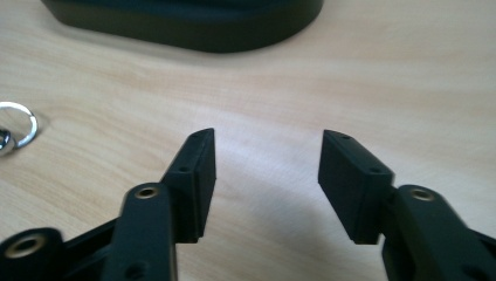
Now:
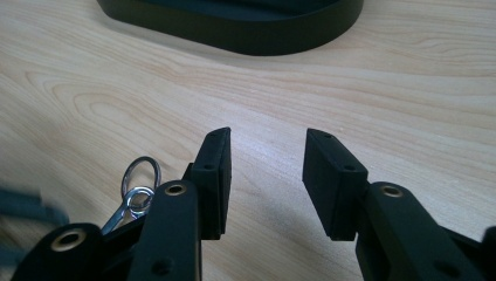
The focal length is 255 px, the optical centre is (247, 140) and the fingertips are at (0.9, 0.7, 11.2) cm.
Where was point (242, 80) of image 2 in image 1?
[211, 79]
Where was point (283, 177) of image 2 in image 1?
[262, 177]
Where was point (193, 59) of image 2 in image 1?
[158, 62]
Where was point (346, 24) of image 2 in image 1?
[311, 13]
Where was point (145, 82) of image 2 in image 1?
[108, 91]
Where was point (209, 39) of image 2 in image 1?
[174, 40]
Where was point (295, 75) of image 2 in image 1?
[264, 70]
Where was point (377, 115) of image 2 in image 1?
[349, 103]
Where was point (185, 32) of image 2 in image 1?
[147, 34]
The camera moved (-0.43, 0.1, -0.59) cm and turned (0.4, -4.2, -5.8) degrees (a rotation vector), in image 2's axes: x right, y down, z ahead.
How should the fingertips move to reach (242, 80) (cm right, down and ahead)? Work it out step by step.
Match in image 1: (211, 79)
Lens distortion: small
Without the rotation = (211, 79) rotated by (-0.4, 4.2, 5.8) degrees = (236, 79)
Shift in x = 236 - 242 = -6 px, too small to triangulate
Depth ≈ 18.7 cm
Right of the camera = (x - centre x) · depth / focal length = (242 - 247) · 18.7 / 255 = -0.4 cm
Down from the camera = (y - centre y) · depth / focal length = (80 - 140) · 18.7 / 255 = -4.4 cm
Offset = (right, down, depth) - fingertips = (-0.4, -4.4, 18.7) - (0.9, 0.7, 11.2) = (-1.3, -5.1, 7.5) cm
Would closing now pinch that exact spot? no
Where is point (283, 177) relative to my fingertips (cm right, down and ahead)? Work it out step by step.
Match in image 1: (262, 177)
Lens distortion: small
Without the rotation = (262, 177) rotated by (-0.4, 4.2, 5.8) degrees = (277, 181)
Shift in x = 277 - 283 = -6 px, too small to triangulate
Depth ≈ 14.0 cm
Right of the camera = (x - centre x) · depth / focal length = (283 - 247) · 14.0 / 255 = 2.0 cm
Down from the camera = (y - centre y) · depth / focal length = (177 - 140) · 14.0 / 255 = 2.0 cm
Offset = (right, down, depth) - fingertips = (2.0, 2.0, 14.0) - (0.9, 0.7, 11.2) = (1.1, 1.3, 2.8) cm
Would closing now pinch that exact spot? no
